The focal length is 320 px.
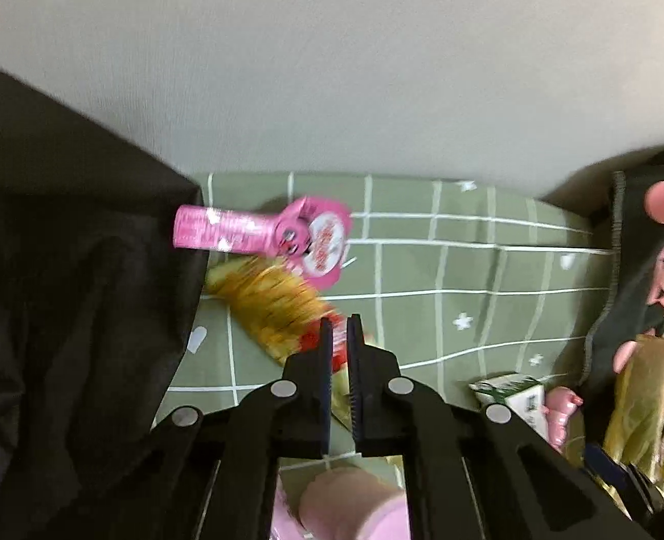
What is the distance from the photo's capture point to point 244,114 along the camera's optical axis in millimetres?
136

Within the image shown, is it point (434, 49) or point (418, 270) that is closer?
point (434, 49)

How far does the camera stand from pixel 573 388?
24.3cm

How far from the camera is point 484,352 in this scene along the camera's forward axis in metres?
0.229

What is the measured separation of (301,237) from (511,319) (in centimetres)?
17.8

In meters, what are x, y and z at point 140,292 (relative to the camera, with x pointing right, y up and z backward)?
(-0.099, -0.013, -0.142)

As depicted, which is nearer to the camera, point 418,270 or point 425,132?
point 425,132

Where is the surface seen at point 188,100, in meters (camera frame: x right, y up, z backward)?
(-0.068, 0.078, -0.120)

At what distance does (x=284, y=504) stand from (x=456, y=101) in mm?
237

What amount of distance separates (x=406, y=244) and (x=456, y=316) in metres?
0.070

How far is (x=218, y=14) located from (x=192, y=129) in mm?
66

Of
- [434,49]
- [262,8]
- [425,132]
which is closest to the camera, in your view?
[262,8]

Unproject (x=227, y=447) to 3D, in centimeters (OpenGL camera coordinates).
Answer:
(-2.2, -3.8, -5.6)

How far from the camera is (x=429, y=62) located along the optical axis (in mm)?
116

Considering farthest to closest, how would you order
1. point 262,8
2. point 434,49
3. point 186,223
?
point 186,223 > point 434,49 > point 262,8

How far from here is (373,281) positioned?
0.202 m

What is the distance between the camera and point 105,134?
0.097 meters

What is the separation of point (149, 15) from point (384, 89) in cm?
11.2

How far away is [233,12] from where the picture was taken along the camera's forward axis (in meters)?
0.084

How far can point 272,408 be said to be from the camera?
0.230 ft

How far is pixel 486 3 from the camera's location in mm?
83

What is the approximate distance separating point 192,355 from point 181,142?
0.113 meters

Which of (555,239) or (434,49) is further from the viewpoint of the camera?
(555,239)
